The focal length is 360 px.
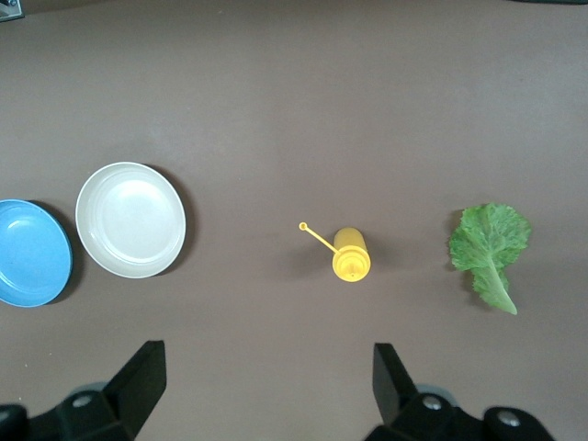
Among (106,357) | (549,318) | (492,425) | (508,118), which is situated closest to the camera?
(492,425)

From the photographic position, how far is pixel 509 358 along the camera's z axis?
58.3 cm

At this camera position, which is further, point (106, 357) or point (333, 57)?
point (106, 357)

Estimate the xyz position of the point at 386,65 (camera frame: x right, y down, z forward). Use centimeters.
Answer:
(13.6, -23.7, 53.6)

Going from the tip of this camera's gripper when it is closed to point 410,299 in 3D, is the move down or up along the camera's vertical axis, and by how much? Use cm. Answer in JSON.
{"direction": "down", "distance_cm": 6.8}

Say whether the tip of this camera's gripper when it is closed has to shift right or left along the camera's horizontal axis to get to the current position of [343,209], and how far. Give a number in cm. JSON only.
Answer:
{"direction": "right", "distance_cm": 8.7}

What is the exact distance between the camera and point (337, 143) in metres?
0.562

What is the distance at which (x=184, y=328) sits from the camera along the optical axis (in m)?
0.642

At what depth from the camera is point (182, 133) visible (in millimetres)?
588

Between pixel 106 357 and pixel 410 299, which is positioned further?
pixel 106 357

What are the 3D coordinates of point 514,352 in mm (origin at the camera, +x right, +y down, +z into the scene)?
(359, 215, 580)

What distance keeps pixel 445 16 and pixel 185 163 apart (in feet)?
1.507

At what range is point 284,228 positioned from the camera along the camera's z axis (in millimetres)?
592

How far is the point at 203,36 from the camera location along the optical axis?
0.560 metres

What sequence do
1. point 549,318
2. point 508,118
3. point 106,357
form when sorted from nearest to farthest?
1. point 508,118
2. point 549,318
3. point 106,357

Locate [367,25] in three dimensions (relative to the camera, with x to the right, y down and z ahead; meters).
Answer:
(0.108, -0.296, 0.530)

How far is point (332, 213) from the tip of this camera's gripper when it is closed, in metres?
0.428

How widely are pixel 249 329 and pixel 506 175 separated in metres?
0.490

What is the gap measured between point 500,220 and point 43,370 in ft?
2.862

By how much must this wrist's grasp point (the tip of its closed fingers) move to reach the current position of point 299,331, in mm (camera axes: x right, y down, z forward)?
(16, 130, 454)

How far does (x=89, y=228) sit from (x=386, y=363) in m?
0.623

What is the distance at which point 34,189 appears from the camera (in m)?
0.633

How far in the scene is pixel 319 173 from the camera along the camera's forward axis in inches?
22.52

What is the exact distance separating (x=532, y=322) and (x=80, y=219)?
30.34 inches

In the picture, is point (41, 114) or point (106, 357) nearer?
point (41, 114)

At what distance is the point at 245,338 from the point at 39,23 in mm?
637

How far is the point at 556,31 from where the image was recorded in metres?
0.503
